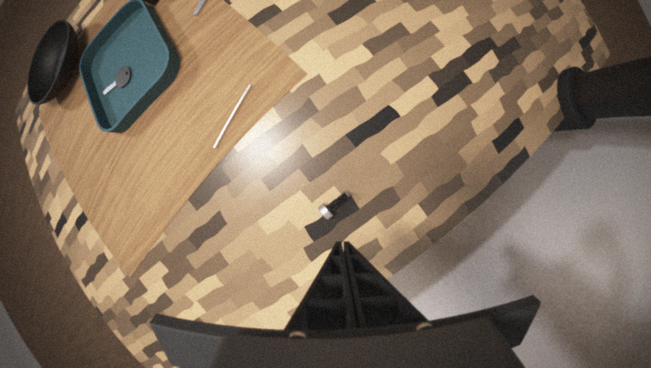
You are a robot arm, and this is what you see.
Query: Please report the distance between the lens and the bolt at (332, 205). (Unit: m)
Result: About 0.240 meters from the camera.
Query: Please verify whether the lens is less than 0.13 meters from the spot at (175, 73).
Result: Nope.
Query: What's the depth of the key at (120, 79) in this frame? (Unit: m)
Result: Around 0.228 meters.
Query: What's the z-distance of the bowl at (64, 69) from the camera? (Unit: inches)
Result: It's roughly 7.6 inches from the lens.
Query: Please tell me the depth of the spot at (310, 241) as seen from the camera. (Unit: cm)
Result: About 25.4 centimeters.
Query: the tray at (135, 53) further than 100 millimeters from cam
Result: Yep.
